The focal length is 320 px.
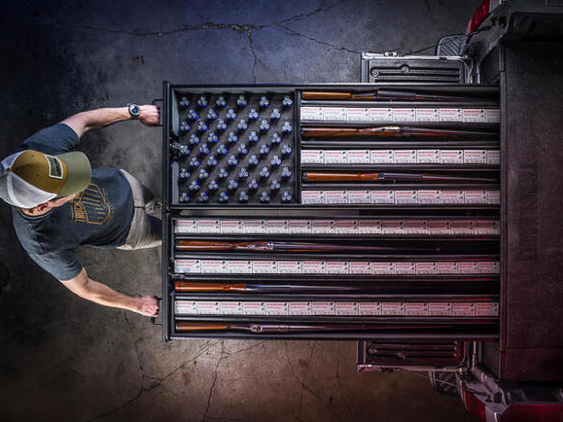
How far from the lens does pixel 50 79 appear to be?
3352mm

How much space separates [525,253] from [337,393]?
2.18m

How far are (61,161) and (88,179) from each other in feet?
0.55

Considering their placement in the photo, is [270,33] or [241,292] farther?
[270,33]

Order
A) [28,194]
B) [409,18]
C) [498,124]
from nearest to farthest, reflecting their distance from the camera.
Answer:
[28,194] → [498,124] → [409,18]

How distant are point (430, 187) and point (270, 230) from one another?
116 cm

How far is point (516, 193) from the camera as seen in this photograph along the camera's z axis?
2.18 m

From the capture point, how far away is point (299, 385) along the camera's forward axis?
328 cm

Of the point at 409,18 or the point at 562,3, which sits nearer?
the point at 562,3

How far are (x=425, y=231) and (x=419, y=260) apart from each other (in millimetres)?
204

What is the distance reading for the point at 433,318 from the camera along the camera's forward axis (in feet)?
7.60

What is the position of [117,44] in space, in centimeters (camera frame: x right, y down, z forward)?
(-168, -170, 332)

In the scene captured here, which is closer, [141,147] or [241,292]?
[241,292]

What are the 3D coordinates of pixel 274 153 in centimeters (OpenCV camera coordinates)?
(-5, -43, 239)

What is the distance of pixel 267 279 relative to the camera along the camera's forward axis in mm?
2344

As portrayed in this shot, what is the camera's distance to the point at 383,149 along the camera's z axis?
7.55 feet

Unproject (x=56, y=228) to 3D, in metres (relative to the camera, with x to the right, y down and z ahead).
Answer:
(-1.35, 0.11, 1.95)

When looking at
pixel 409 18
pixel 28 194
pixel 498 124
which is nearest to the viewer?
pixel 28 194

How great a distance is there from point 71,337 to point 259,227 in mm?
2579

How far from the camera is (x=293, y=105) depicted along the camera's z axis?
2377mm

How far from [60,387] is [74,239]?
7.75 feet

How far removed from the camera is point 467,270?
2.30 meters

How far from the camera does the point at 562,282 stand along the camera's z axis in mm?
2198
